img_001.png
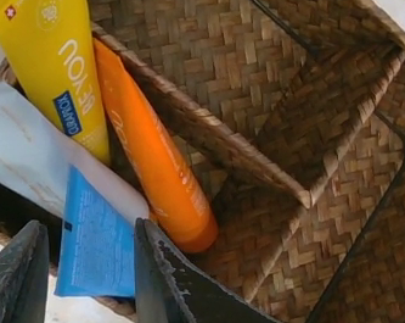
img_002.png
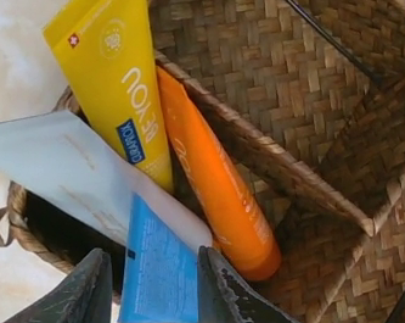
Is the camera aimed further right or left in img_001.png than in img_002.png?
Right
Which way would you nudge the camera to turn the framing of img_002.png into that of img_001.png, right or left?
Right
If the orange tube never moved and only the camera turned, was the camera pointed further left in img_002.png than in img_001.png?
Yes
